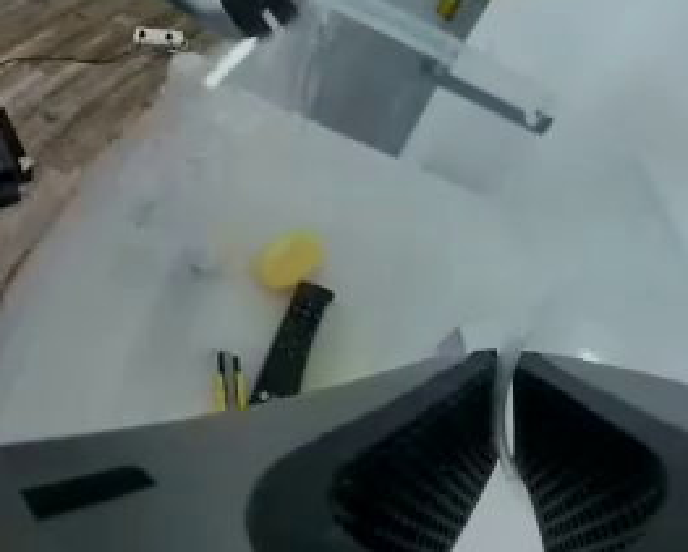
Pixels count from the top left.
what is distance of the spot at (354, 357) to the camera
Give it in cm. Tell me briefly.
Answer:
The depth of the spot at (354, 357) is 45.5 centimetres.
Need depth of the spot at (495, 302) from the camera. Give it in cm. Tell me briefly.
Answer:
The camera is separated from the spot at (495, 302) by 52.9 centimetres.
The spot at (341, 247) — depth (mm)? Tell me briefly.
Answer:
Relative to the camera, the spot at (341, 247) sits at a depth of 528 millimetres.
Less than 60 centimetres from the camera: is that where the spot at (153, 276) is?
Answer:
yes
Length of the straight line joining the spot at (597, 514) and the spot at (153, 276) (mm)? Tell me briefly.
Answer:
The spot at (597, 514) and the spot at (153, 276) sit about 455 millimetres from each other.
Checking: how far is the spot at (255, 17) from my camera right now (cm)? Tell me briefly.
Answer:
The spot at (255, 17) sits 10.1 centimetres from the camera.
